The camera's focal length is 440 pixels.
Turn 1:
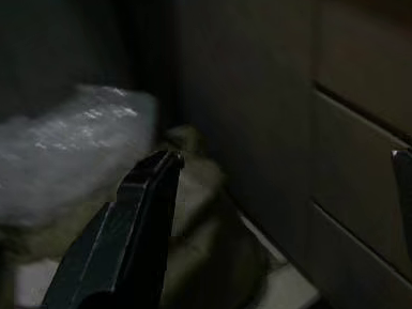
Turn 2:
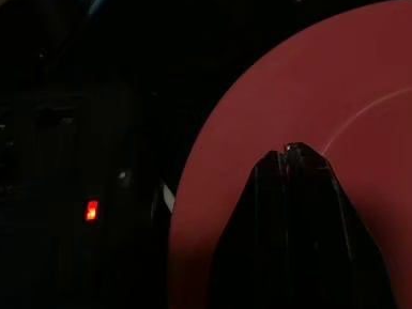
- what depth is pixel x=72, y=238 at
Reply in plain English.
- Its depth is about 12.1 cm.
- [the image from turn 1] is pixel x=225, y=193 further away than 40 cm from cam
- yes
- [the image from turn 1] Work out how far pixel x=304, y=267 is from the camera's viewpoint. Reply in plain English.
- The camera is 90.6 cm from pixel x=304, y=267.
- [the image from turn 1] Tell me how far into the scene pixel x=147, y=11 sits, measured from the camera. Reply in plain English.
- 91.1 cm or so.
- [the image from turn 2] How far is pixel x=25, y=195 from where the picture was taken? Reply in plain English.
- About 13.0 cm.
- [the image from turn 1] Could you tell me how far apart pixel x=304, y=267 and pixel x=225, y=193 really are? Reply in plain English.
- They're about 24.4 cm apart.
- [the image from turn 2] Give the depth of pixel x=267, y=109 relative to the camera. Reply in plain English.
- The camera is 14.9 cm from pixel x=267, y=109.
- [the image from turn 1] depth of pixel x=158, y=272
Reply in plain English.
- It's 9.4 cm away.
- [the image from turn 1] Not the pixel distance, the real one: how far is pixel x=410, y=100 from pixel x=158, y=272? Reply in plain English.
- Approximately 44.0 cm.
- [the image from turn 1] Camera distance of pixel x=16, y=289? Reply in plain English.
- Pixel x=16, y=289 sits about 72.6 cm away.
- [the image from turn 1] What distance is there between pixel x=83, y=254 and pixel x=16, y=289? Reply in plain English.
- Best guess: 72.9 cm.
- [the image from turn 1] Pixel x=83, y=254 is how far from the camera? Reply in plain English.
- About 7.6 cm from the camera.
